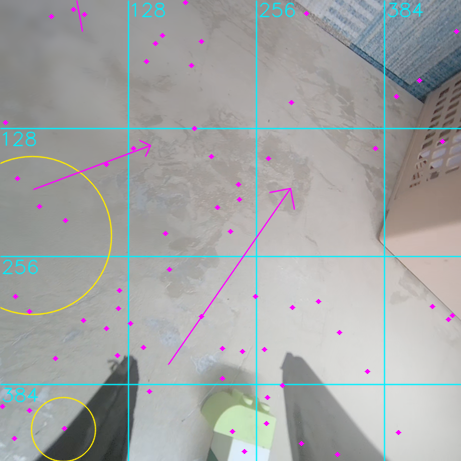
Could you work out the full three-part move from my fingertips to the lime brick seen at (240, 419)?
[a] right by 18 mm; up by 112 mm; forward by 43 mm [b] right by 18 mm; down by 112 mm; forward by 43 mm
[b] right by 18 mm; down by 112 mm; forward by 43 mm
